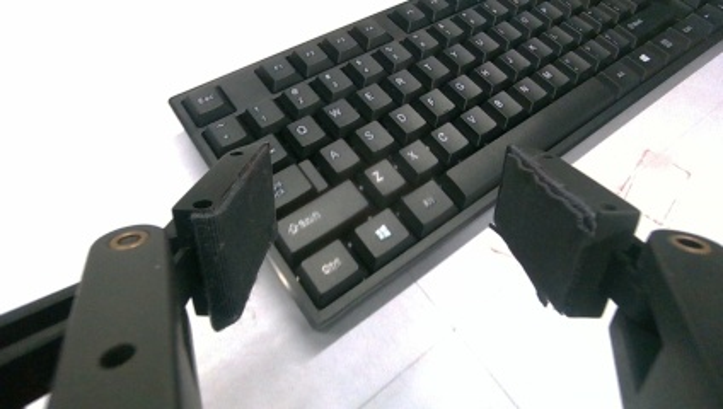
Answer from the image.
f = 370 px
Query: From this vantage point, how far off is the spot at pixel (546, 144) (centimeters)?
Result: 17.3cm
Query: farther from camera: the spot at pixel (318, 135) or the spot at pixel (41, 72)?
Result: The spot at pixel (41, 72)
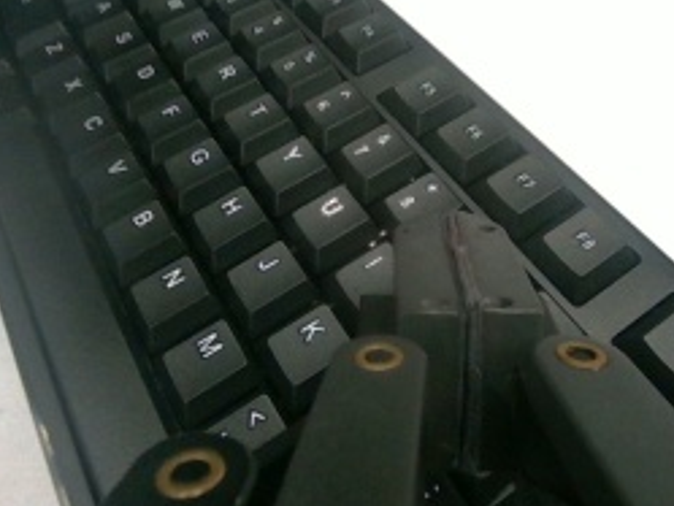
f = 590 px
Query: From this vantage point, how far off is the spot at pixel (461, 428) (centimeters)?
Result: 7.7cm
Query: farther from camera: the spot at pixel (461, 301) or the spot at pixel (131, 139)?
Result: The spot at pixel (131, 139)
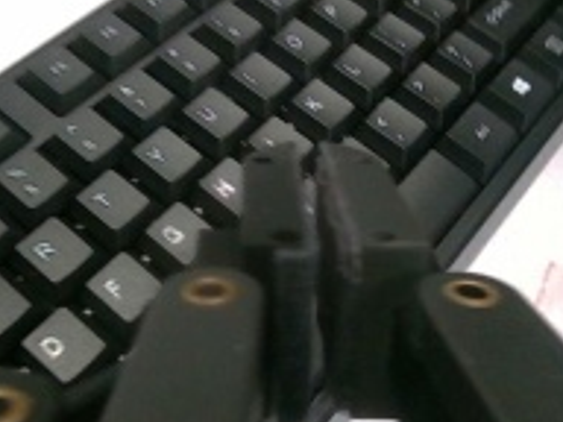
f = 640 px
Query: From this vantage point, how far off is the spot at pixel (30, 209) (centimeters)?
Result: 15.2cm
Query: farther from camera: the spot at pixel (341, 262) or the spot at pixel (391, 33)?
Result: The spot at pixel (391, 33)
